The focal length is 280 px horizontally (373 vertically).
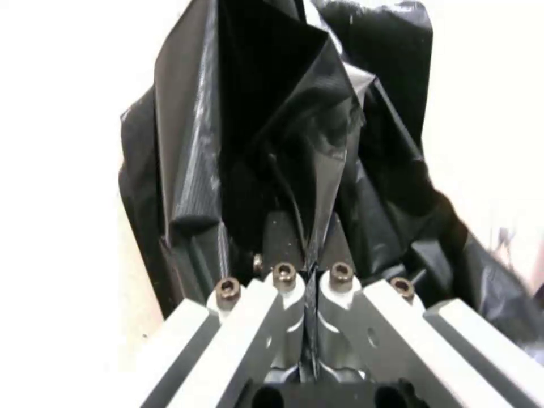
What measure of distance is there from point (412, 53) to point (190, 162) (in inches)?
7.99

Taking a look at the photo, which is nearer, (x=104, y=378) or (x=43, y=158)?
(x=43, y=158)

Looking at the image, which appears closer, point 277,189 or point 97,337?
point 277,189

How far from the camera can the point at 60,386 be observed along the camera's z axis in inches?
9.75

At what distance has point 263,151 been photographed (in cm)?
15.0

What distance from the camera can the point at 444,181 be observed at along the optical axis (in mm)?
435

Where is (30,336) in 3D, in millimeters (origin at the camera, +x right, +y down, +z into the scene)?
(-200, 81, 228)

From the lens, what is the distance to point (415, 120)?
0.843ft

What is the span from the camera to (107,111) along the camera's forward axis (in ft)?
0.719

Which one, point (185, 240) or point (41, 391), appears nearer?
point (185, 240)

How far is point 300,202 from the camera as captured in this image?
5.20 inches

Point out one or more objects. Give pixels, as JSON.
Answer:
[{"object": "thin glossy trash bag", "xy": [317, 130]}]

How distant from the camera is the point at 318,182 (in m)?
0.130

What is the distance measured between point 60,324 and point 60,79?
0.504 feet

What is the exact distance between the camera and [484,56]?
0.419 m

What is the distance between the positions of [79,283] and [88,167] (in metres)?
0.077

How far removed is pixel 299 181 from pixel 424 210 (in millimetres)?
92

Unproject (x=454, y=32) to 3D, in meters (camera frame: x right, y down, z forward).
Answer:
(0.255, -0.181, 0.380)
